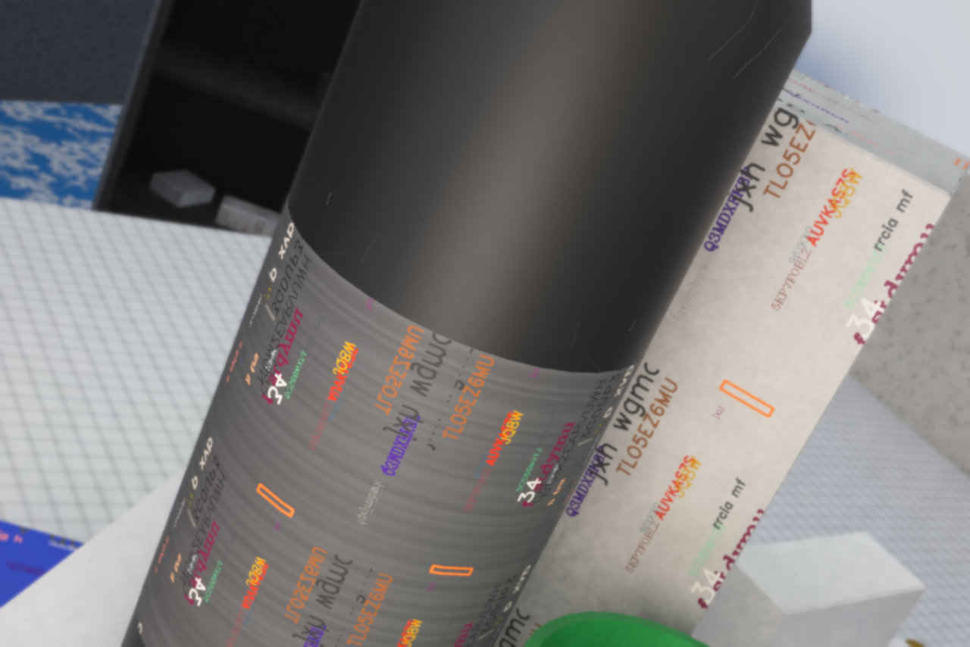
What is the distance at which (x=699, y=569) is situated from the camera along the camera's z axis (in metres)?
0.356

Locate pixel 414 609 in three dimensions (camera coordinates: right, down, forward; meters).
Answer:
(-0.015, 0.063, 0.289)

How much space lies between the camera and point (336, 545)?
0.281 m

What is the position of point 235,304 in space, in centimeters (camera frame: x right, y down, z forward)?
(-22.2, -1.6, 117.0)

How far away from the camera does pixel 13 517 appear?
0.809 metres

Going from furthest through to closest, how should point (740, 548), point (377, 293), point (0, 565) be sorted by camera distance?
point (0, 565) > point (740, 548) > point (377, 293)

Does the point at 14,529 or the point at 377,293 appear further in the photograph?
the point at 14,529

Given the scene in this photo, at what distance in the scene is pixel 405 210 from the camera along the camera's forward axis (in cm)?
25.4

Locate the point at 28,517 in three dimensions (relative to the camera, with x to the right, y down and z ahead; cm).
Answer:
(-28.2, 12.0, 81.4)

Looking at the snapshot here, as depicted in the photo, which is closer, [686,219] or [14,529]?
[686,219]

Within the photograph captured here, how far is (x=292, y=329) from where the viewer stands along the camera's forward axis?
0.903ft

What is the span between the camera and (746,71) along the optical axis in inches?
9.73

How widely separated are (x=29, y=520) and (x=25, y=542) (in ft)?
0.374

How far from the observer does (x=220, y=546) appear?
0.967ft

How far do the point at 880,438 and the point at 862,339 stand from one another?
4.125 feet

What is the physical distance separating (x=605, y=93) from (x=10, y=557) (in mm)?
551

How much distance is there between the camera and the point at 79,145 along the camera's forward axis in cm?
370.3

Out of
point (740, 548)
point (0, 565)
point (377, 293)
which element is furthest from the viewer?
point (0, 565)

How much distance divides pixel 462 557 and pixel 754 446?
0.313ft

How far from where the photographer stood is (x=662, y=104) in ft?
0.794

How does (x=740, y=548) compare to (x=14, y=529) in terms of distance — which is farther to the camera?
(x=14, y=529)

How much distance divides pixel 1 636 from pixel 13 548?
0.359 meters

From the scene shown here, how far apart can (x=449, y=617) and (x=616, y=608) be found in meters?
0.088
